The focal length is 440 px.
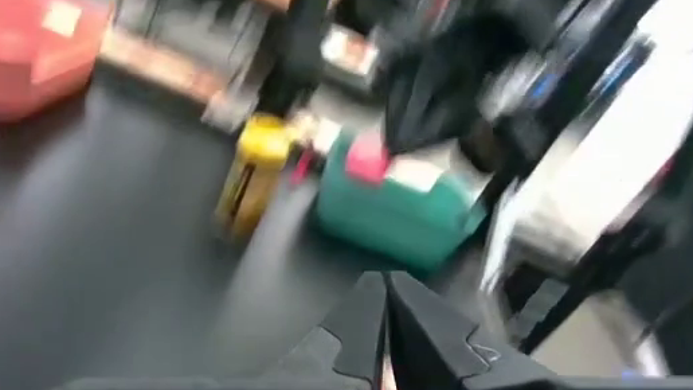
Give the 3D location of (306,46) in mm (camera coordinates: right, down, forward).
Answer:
(-52, -193, 575)

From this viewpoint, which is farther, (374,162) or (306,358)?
(374,162)

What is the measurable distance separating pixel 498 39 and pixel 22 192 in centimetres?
41.2

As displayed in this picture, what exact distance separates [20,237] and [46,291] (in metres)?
0.06

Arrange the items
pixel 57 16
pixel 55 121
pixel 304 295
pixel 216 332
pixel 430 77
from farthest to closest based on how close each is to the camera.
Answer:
pixel 57 16, pixel 55 121, pixel 304 295, pixel 216 332, pixel 430 77

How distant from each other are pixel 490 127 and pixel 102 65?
560mm

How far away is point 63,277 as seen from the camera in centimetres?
32.9

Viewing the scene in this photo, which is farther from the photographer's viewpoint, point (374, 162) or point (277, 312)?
point (374, 162)

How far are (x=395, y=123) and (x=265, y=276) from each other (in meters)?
0.22

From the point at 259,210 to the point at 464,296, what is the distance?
0.28 metres

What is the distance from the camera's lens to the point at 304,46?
1.885ft

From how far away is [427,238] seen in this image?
53.0 cm

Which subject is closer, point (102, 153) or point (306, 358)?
point (306, 358)

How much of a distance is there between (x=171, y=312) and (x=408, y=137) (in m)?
0.23

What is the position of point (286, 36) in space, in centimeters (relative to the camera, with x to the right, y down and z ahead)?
(-7.8, -20.5, 57.4)

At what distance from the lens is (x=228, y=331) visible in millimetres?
352

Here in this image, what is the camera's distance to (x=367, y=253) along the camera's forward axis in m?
0.54

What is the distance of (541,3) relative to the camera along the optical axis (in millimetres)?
285

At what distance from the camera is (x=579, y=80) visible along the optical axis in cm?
56.4

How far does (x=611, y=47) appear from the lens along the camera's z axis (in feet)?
1.79

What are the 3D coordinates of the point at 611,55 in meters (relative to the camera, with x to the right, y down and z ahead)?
(0.332, -0.174, 0.548)

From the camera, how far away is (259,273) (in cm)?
42.7

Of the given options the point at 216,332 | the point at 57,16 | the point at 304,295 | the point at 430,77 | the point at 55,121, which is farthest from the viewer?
the point at 57,16
